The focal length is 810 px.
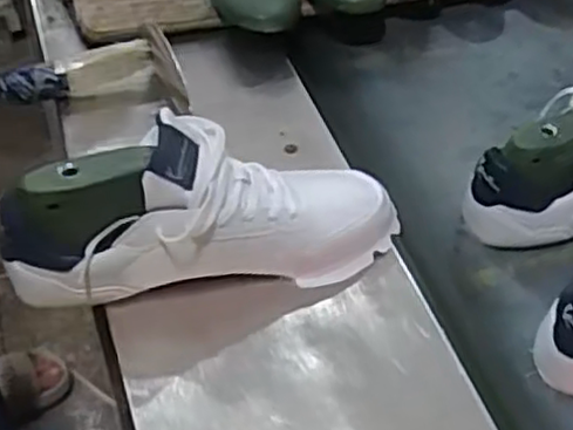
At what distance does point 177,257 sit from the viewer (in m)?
0.602

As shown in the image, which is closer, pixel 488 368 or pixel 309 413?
pixel 309 413

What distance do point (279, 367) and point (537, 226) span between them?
0.267m

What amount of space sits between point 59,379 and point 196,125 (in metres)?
0.873

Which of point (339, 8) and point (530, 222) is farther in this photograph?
point (339, 8)

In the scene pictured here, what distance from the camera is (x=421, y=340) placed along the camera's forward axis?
619 millimetres

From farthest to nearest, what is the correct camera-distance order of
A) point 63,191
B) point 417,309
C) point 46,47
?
point 46,47, point 417,309, point 63,191

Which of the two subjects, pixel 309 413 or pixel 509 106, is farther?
pixel 509 106

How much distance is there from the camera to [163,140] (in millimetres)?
567

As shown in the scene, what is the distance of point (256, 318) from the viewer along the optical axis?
2.217ft

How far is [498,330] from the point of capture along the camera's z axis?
66.8 centimetres

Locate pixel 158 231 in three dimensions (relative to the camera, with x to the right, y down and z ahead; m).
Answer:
(-0.090, 0.012, 0.582)

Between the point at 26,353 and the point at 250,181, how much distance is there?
96.2cm

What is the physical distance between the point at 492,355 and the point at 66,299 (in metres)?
0.338

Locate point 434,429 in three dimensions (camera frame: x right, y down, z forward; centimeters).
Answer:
(10.5, 15.2, 56.8)

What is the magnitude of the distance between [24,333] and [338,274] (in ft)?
3.202

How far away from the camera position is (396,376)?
59.9 cm

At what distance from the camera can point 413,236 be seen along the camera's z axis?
0.757m

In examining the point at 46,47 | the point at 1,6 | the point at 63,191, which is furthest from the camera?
the point at 1,6

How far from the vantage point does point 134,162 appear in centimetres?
57.2

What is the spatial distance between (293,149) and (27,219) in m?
0.272

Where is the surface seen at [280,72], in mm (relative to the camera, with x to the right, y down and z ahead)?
(-6, -148, 849)

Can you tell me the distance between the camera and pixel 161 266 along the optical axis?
613mm
